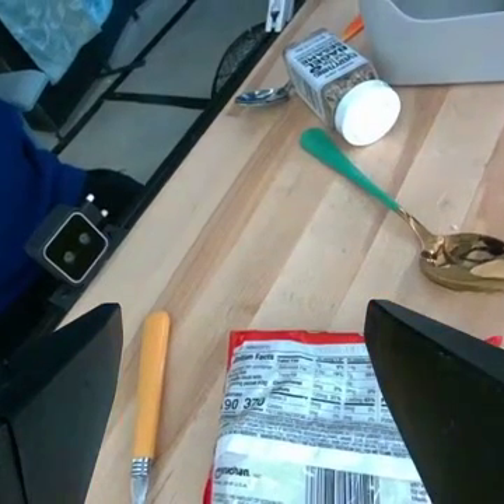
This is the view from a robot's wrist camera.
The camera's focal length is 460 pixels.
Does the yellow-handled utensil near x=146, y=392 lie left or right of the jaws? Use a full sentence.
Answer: To center on the yellow-handled utensil near x=146, y=392, the arm must translate left.
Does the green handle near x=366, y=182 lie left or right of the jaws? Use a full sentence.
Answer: To center on the green handle near x=366, y=182, the arm must translate right.
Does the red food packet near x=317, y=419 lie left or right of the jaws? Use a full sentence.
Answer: To center on the red food packet near x=317, y=419, the arm must translate right.
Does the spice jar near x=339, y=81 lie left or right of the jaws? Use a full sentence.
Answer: To center on the spice jar near x=339, y=81, the arm must translate right.
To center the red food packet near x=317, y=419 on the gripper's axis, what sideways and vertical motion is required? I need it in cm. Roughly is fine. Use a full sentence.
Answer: To line the gripper up with the red food packet near x=317, y=419 in its own frame, it should move 4 centimeters right and 9 centimeters down.
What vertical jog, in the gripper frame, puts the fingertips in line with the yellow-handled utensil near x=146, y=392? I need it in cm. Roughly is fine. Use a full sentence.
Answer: In the gripper's frame, the vertical correction needed to align with the yellow-handled utensil near x=146, y=392 is 12 centimeters down.
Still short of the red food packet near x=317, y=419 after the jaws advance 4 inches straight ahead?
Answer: no
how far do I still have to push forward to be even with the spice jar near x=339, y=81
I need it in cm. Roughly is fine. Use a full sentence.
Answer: Looking down the gripper's axis, the fingertips are behind the spice jar near x=339, y=81 by 25 centimeters.
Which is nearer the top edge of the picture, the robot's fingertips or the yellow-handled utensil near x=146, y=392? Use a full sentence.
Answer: The robot's fingertips are nearer the top of the picture than the yellow-handled utensil near x=146, y=392.
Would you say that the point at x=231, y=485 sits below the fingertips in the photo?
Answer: Yes.
